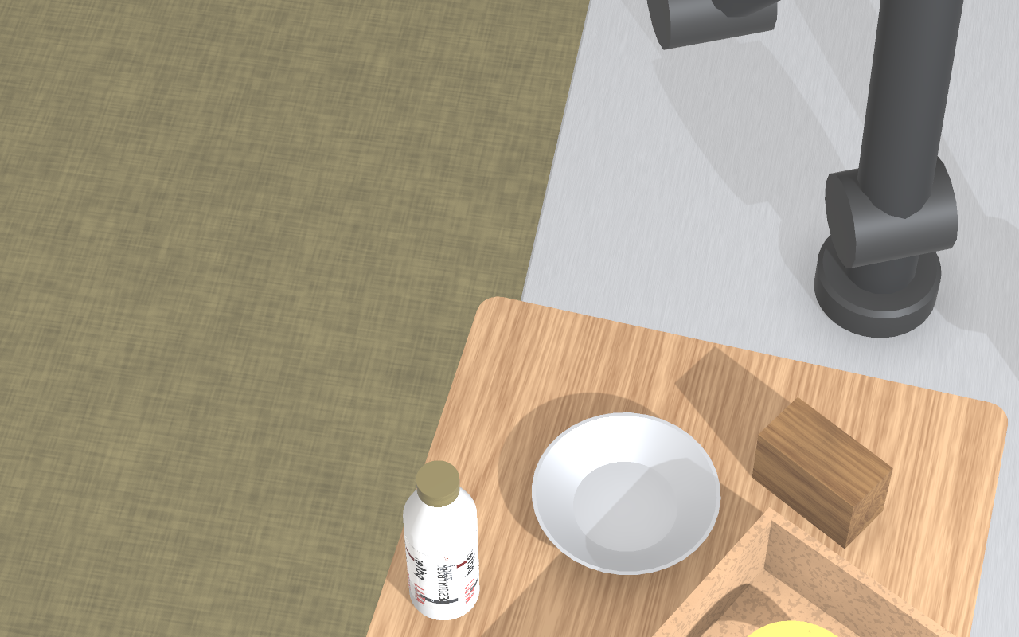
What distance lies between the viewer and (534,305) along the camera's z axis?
6.366ft

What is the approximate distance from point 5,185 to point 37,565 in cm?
55.9

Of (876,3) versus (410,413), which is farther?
(410,413)

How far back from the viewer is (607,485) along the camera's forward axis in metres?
1.839

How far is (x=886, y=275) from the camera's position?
1.881 meters

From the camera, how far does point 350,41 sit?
319.7cm

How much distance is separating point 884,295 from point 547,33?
4.502 feet

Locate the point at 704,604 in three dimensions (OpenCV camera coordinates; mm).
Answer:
(138, 204, 1718)

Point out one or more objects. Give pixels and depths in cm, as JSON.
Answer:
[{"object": "plate", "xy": [626, 494], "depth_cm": 183.4}, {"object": "block", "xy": [821, 472], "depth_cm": 177.7}]

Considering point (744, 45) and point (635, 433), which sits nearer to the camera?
point (635, 433)

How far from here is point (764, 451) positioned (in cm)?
180.5

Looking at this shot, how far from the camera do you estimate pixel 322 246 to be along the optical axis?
3003 mm

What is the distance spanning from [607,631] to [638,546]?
0.074 meters

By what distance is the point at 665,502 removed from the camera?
6.003 ft

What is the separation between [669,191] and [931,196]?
0.848 ft

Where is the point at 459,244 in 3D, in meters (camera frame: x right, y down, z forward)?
(-0.062, -0.093, 3.003)

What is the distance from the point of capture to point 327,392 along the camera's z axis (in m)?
2.878

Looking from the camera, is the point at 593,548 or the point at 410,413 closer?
the point at 593,548
